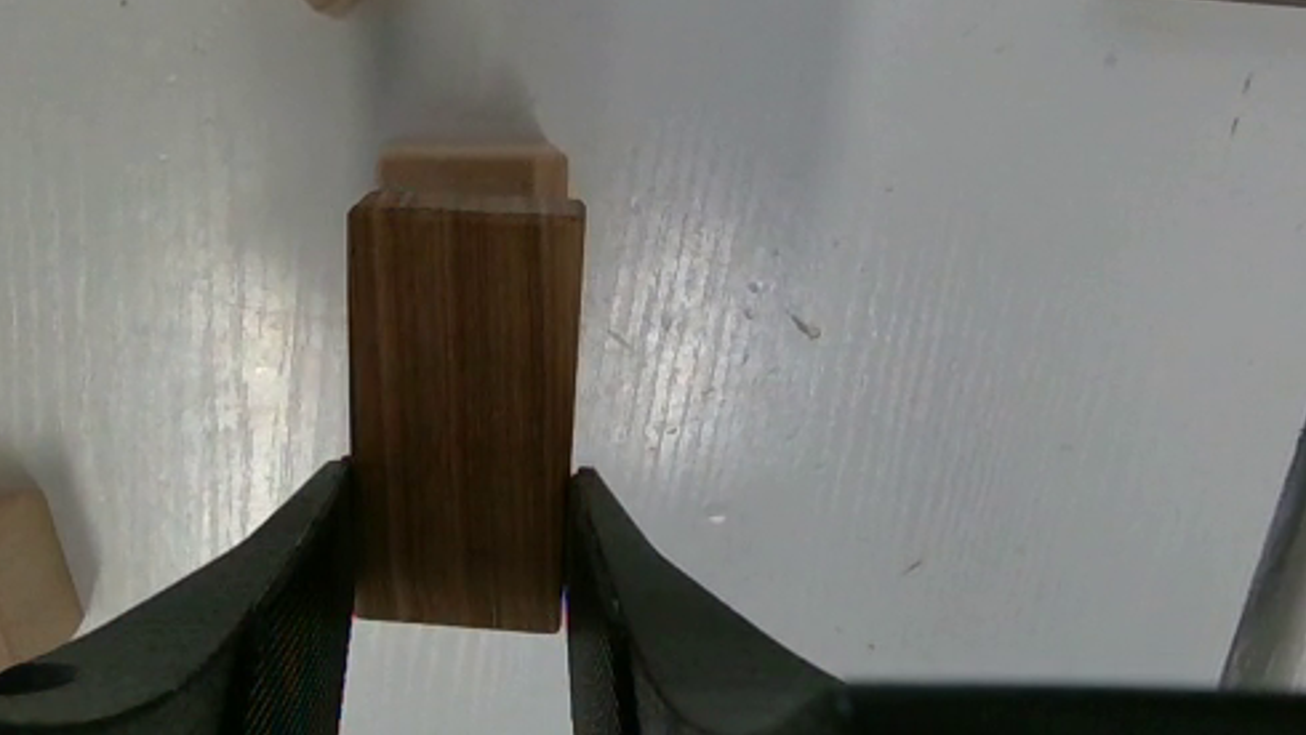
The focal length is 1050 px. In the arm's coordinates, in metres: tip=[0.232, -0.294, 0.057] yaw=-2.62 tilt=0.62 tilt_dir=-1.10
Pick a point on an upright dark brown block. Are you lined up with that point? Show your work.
Upright dark brown block: at (467, 406)
Where the gripper would land, going straight down: (461, 487)
Error right in the image ~ 0.001 m
Error up in the image ~ 0.016 m
Image right, in the arm's axes = (cos(yaw), sin(yaw)) = (cos(-2.62), sin(-2.62)) = (-0.867, -0.498)
Image up, in the arm's axes = (-sin(yaw), cos(yaw)) = (0.498, -0.867)
Move = error right * image right + error up * image up = 0.001 * (-0.867, -0.498) + 0.016 * (0.498, -0.867) = (0.007, -0.014) m
Goal = tip + move = (0.232, -0.294) + (0.007, -0.014) = (0.239, -0.308) m
Distance to move = sqrt(0.007**2 + (-0.014)**2) = 0.016 m
Lined up (within 0.02 m)? 0.016 < 0.02, so yes
